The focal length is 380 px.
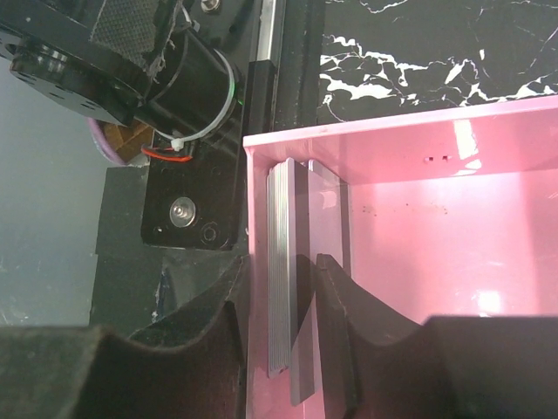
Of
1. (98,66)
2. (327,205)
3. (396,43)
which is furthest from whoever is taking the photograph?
(396,43)

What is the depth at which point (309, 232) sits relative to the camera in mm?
152

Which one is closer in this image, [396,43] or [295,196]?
[295,196]

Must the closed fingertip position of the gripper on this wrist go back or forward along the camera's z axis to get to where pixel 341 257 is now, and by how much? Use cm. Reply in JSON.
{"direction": "forward", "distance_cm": 3.4}

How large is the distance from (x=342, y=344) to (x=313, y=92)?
0.19 m

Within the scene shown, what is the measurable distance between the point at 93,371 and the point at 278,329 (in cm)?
10.4

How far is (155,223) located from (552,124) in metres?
0.22

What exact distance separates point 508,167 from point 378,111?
75mm

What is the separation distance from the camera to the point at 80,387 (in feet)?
0.10

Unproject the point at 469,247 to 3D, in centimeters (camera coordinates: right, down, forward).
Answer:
(9.4, 1.9, 18.2)

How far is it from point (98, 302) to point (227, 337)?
22.7cm

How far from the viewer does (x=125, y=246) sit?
10.56 inches

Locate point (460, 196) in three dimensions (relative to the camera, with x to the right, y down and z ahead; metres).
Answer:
(0.092, -0.006, 0.187)

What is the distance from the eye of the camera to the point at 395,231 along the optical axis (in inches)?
7.74

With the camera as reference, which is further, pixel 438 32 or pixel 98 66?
pixel 438 32

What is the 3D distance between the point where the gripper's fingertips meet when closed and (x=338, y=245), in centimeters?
4.5

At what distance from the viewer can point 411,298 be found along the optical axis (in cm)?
18.8

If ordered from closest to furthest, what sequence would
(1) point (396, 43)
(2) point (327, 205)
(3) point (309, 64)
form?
1. (2) point (327, 205)
2. (1) point (396, 43)
3. (3) point (309, 64)

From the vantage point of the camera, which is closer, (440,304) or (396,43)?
(440,304)

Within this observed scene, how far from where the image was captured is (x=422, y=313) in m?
0.18

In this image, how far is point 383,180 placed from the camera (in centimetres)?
19.8

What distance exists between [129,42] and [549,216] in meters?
0.20

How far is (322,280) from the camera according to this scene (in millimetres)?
113

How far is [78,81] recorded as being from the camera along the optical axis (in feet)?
0.48

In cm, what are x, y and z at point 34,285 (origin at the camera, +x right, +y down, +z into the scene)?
(-19.0, 5.9, 29.7)

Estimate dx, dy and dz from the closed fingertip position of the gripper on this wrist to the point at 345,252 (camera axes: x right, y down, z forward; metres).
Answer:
(0.037, 0.003, 0.042)

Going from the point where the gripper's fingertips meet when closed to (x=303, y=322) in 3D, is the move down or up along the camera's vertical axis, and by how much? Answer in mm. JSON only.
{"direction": "down", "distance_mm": 22}
